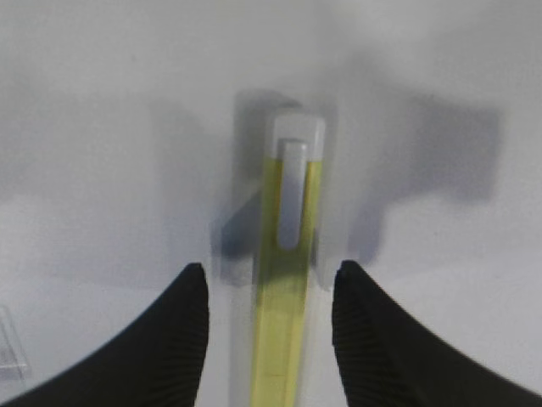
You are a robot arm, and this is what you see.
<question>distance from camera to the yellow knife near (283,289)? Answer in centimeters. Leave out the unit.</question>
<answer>12.5</answer>
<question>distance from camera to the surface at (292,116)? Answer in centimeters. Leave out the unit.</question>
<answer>10.6</answer>
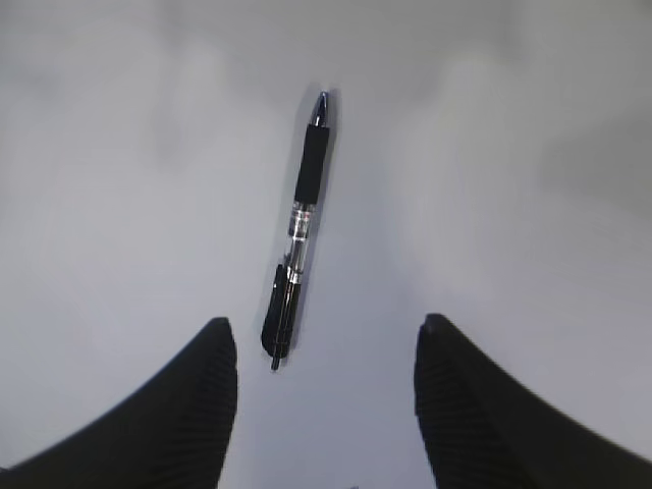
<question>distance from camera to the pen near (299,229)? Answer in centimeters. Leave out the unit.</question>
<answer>24.8</answer>
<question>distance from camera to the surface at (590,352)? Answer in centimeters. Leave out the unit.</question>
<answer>25.4</answer>
